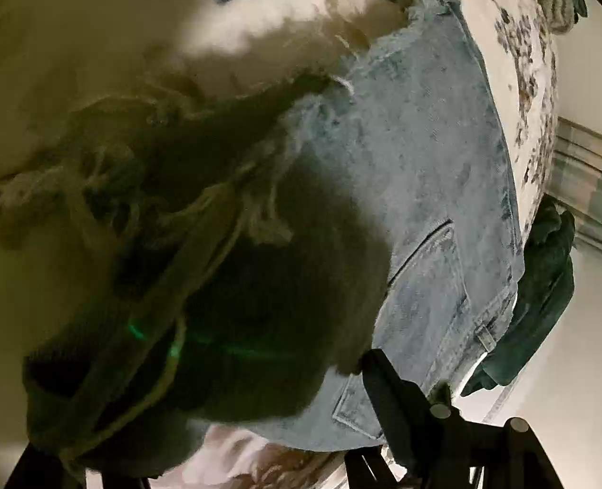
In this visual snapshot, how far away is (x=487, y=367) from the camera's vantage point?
129.5cm

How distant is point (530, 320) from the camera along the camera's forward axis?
110.8cm

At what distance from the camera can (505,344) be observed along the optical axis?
1178 mm

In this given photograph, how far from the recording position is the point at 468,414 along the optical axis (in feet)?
4.680

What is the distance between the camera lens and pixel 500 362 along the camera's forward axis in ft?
4.103

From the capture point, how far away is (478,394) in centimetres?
145.3

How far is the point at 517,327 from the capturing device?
1.116 metres
